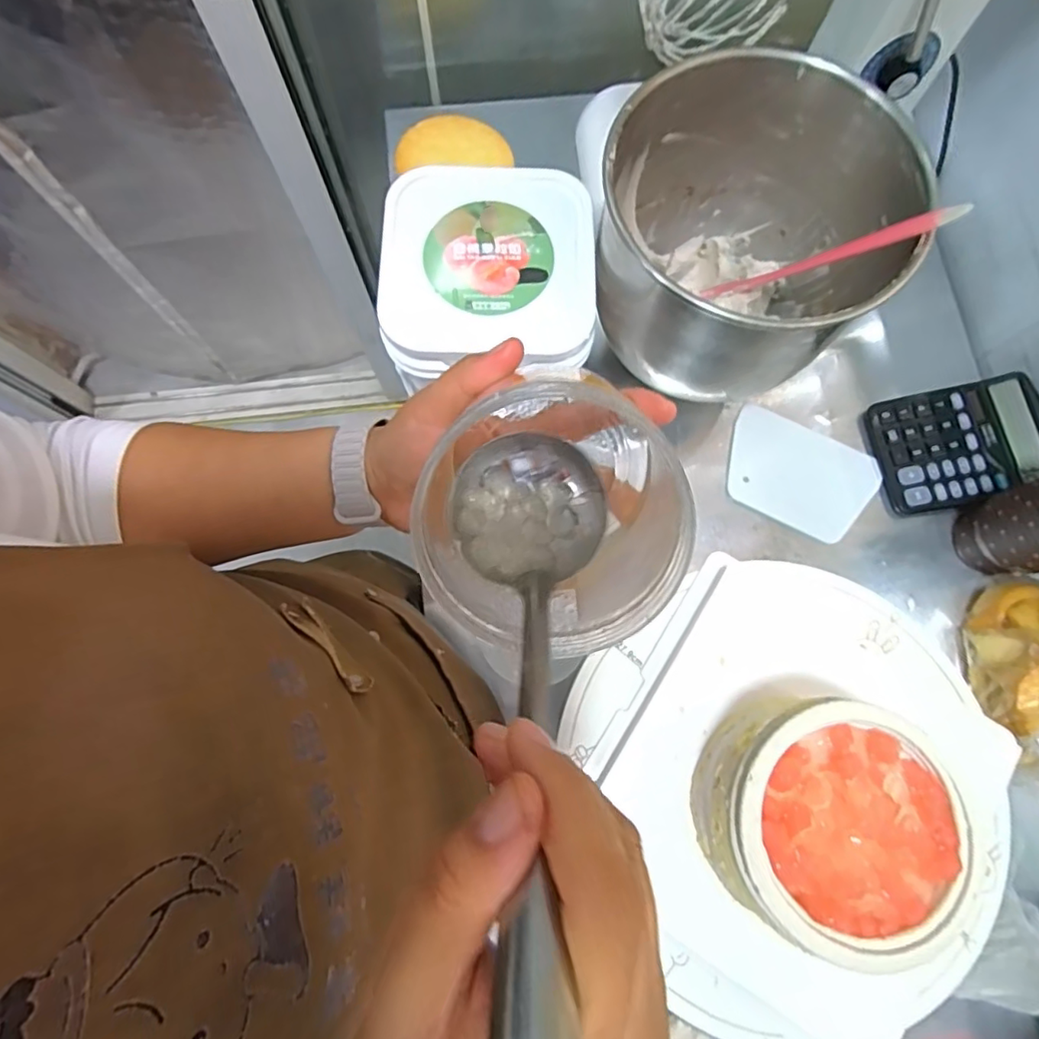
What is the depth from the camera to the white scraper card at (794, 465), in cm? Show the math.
Edges: (734, 426), (879, 491)
Physical span parallel to the image plane ≈ 15.9 cm
Apparent span = √((879 - 734)² + (491 - 426)²) = 159 px
Focal length ≈ 580 px
Distance = focal length × physical span / apparent span = 580 × 15.9 / 159 = 58.0 cm
